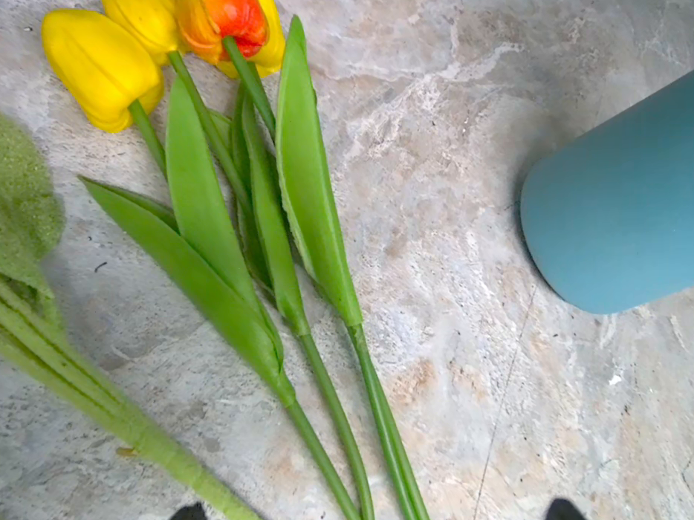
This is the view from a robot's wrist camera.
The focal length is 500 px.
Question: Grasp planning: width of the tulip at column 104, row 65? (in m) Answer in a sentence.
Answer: A gripper closing on the tulip at column 104, row 65 needs an opening of about 0.031 m.

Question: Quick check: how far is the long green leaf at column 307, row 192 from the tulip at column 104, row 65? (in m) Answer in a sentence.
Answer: A string stretched from the long green leaf at column 307, row 192 to the tulip at column 104, row 65 would measure 0.088 m.

